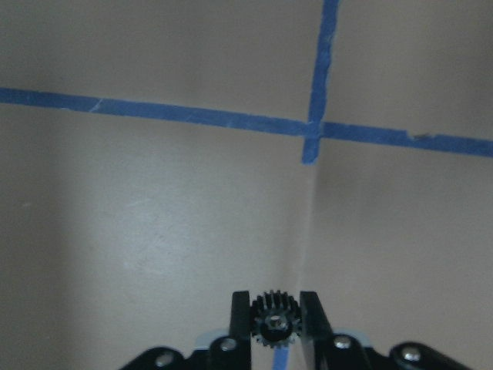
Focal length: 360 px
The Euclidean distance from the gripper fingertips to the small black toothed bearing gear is 1.7 cm.
